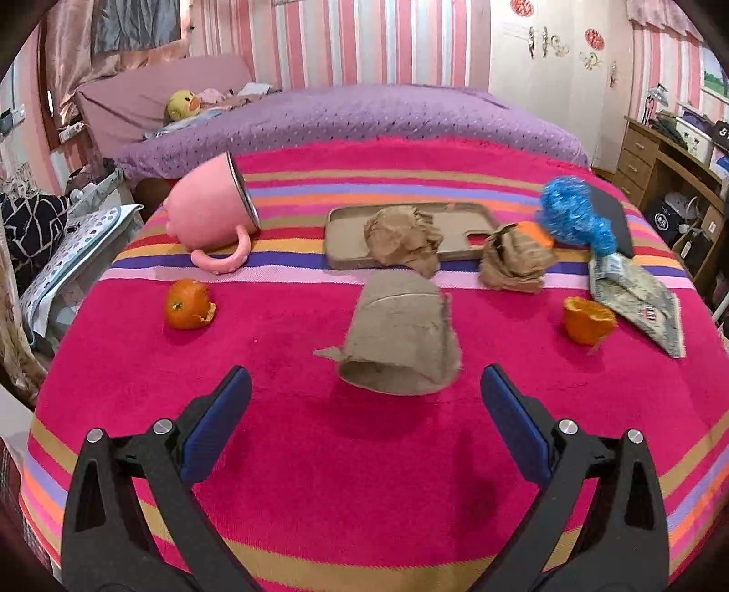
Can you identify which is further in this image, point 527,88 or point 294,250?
point 527,88

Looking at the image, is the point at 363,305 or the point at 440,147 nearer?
the point at 363,305

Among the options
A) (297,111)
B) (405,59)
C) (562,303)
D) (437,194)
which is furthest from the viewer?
(405,59)

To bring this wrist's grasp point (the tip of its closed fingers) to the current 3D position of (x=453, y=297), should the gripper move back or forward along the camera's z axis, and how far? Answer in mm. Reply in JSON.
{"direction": "forward", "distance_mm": 45}

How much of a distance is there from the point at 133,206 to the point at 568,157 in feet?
4.395

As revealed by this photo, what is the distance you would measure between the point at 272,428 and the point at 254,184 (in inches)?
10.56

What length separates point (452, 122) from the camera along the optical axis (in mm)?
772

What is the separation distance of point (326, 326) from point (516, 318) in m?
0.119

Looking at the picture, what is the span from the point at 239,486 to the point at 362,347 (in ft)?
0.291

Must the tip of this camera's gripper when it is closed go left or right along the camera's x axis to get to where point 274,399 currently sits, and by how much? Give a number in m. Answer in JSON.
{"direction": "left", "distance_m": 0.045}

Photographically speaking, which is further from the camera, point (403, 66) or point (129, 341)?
point (403, 66)

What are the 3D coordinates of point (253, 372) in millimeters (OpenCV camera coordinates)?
(-60, 45, 140)

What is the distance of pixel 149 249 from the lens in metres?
0.227

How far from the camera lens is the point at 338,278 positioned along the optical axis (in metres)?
0.191

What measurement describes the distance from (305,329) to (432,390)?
0.081 m

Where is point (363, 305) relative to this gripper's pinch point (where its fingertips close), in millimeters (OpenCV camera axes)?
(0, -27, 6)

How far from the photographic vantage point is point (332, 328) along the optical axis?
0.162 m

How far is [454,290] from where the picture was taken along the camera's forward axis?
180 mm

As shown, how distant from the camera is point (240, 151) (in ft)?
2.824

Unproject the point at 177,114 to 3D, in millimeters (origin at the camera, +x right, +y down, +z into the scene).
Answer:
(-1129, -1063, 1169)

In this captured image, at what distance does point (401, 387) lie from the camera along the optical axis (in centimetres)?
12.4

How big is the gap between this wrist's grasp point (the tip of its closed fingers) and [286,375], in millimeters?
43

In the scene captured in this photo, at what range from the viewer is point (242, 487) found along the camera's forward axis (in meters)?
0.095

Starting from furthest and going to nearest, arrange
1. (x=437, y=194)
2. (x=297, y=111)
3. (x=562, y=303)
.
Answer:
(x=297, y=111), (x=437, y=194), (x=562, y=303)

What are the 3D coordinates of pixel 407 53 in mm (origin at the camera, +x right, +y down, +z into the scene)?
(403, -2202, 1912)

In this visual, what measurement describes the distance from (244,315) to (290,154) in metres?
0.257

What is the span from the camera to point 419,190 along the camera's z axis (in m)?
0.268
